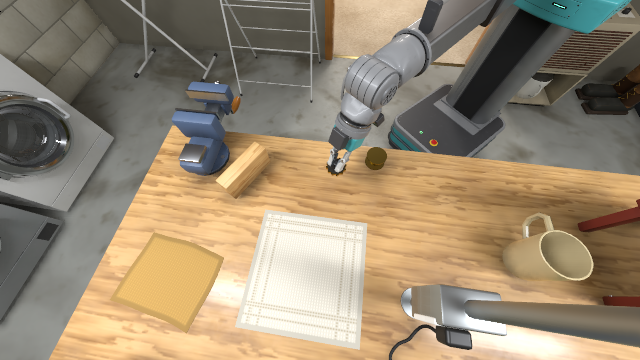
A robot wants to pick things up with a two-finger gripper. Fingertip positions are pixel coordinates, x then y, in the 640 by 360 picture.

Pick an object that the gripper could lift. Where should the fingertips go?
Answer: [[362, 156], [387, 164]]

